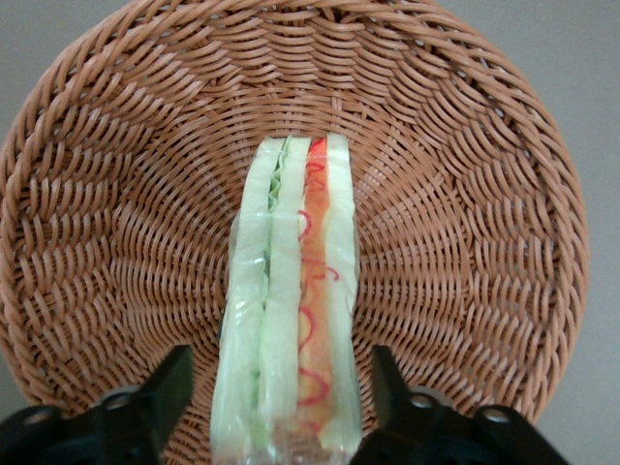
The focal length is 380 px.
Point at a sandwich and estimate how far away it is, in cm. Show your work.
Position in the image: (291, 310)
Edge pixels: (227, 299), (356, 299)
Span in the image = 356 − 227 = 129 px
Physical span ≈ 4.8 cm
Depth = focal length × physical span ÷ span in the image = 380 × 4.8 ÷ 129 = 14.1 cm
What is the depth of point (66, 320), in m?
0.209
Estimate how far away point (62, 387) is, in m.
0.203
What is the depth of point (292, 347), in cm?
12.6
